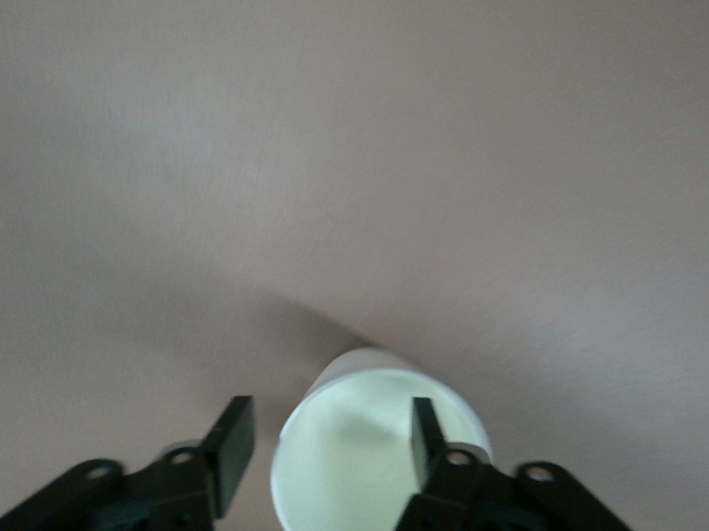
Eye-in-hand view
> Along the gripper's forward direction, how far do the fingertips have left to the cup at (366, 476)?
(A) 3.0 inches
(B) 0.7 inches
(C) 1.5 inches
C
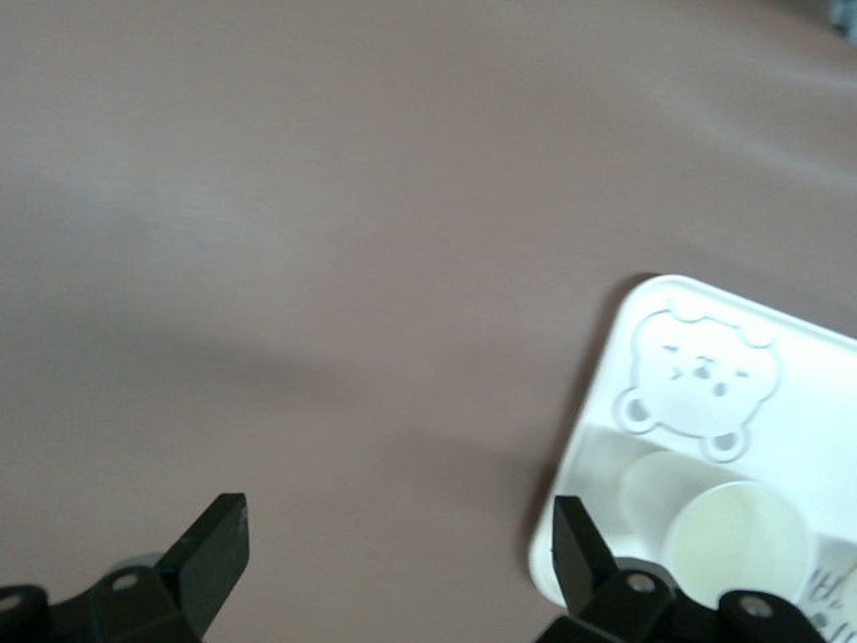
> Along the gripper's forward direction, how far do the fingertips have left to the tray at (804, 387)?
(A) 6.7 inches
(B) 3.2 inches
A
